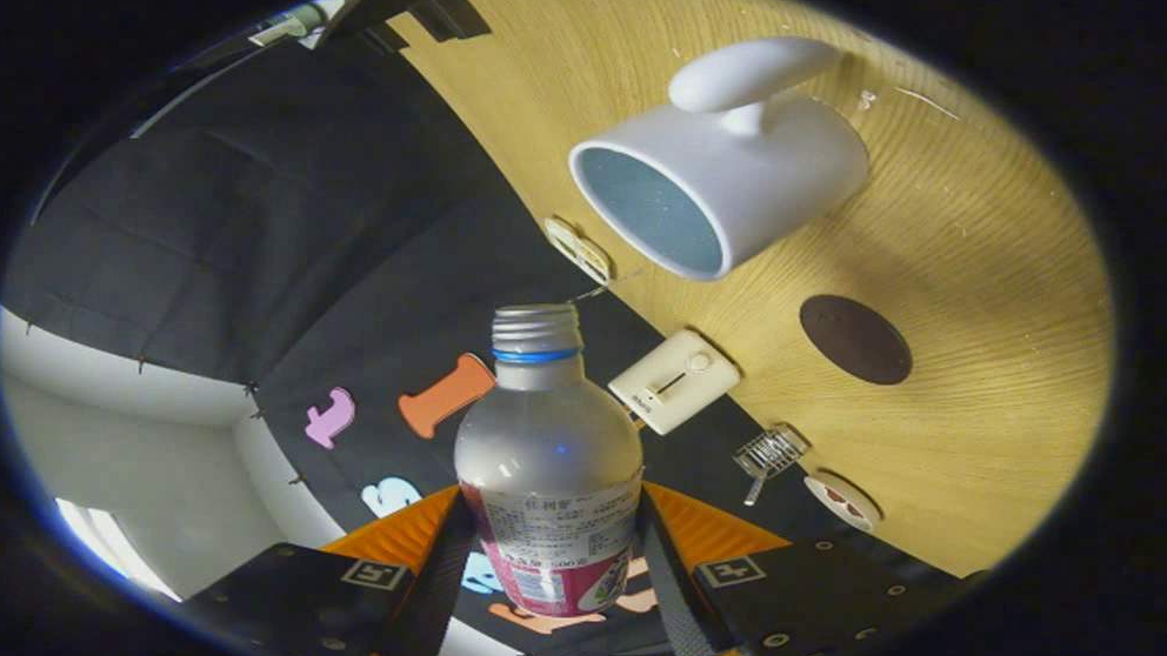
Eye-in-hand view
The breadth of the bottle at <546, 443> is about 5.7 cm.
